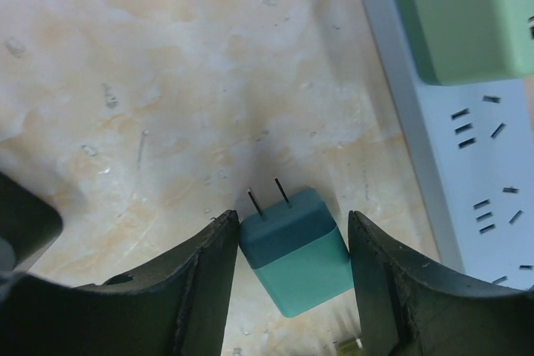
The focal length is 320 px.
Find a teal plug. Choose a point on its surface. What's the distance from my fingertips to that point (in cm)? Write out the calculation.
Where the fingertips would meet: pixel (293, 219), depth ≈ 14.9 cm
Teal plug: pixel (293, 248), depth ≈ 13.8 cm
Forward = object depth - fingertip depth = 13.8 - 14.9 = -1.1 cm
Right of the fingertips ≈ 0.0 cm
Down from the fingertips ≈ 1.1 cm
Distance = √(forward² + right² + down²) = √((-1.1)² + 0.0² + 1.1²) = 1.6 cm
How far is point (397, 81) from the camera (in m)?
0.14
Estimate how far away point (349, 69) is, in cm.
14.5
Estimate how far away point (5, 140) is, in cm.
13.5
